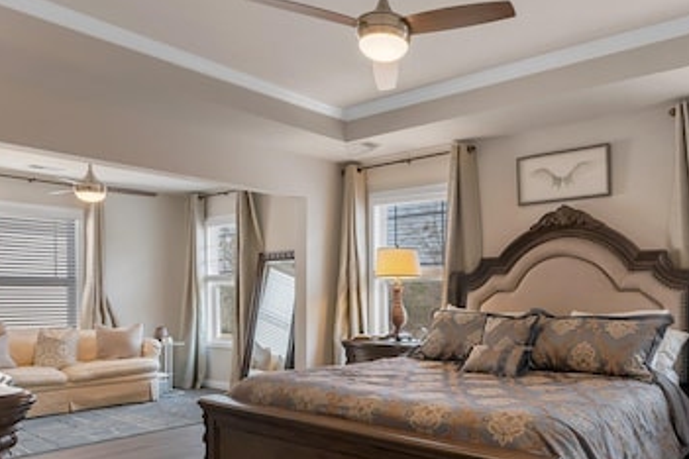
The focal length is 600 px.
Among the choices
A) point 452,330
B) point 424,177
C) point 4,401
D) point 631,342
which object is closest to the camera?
point 4,401

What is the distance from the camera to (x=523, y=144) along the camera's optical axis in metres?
4.85

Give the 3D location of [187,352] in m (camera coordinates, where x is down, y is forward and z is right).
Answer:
(1.64, 8.18, -1.99)

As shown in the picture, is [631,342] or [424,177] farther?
[424,177]

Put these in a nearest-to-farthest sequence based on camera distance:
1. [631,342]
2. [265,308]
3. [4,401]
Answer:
[4,401]
[631,342]
[265,308]

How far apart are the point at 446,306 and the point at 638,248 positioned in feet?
5.32

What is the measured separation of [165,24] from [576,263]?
10.2 ft

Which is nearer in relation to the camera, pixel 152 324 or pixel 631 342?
pixel 631 342

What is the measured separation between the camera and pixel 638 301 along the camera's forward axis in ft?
12.7

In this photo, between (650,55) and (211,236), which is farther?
(211,236)

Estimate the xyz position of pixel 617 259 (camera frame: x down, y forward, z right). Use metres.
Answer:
(0.21, 4.06, 1.96)

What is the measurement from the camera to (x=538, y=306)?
4404 millimetres

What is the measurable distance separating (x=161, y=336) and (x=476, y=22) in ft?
20.8

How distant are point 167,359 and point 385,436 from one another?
6156mm

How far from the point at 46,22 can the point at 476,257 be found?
3.26 metres

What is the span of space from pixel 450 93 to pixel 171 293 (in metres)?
5.48

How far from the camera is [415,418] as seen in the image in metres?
2.35

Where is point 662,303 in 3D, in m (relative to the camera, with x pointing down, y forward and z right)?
(0.49, 3.76, 2.17)

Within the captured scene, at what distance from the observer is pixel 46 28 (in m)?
3.84

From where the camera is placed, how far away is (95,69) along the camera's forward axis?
13.4ft

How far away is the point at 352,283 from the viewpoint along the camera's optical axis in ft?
19.4

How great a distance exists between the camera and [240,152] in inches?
214

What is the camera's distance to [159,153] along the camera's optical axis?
487cm
